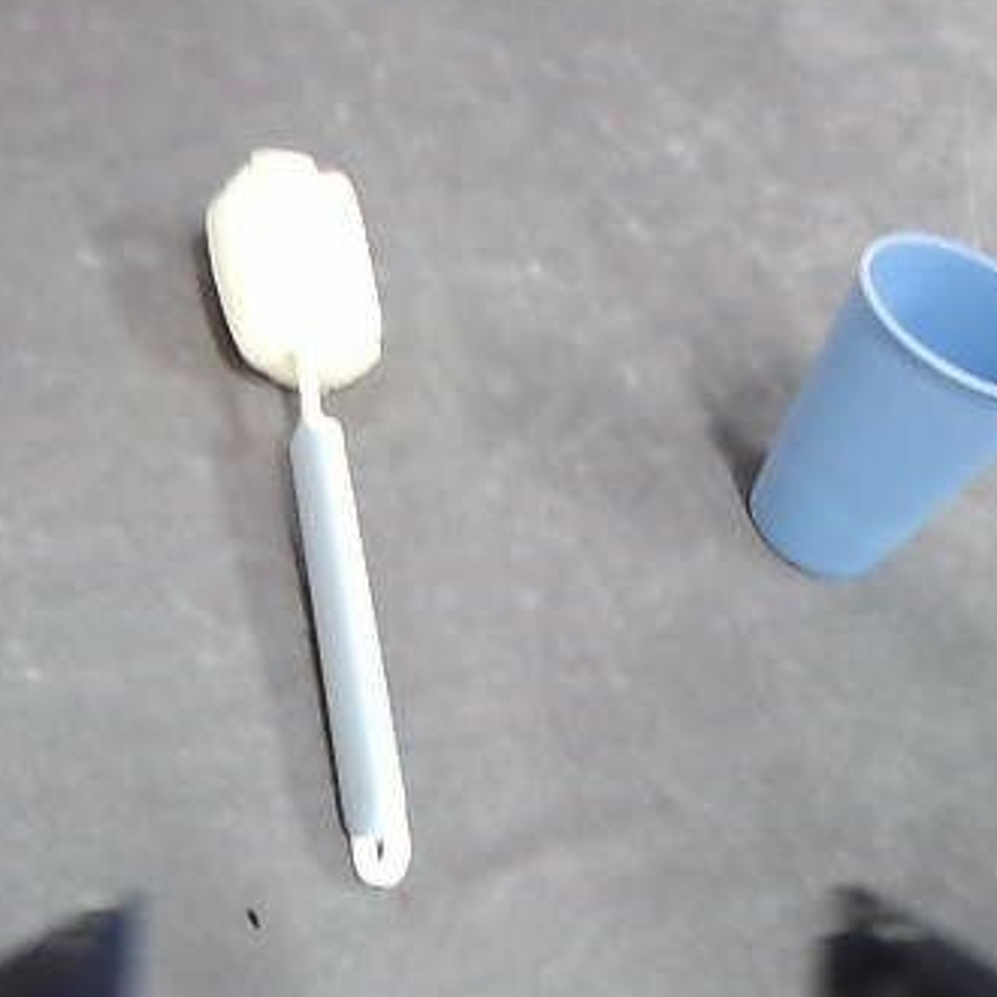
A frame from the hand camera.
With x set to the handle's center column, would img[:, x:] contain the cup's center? yes
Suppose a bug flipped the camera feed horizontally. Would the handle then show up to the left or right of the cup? right
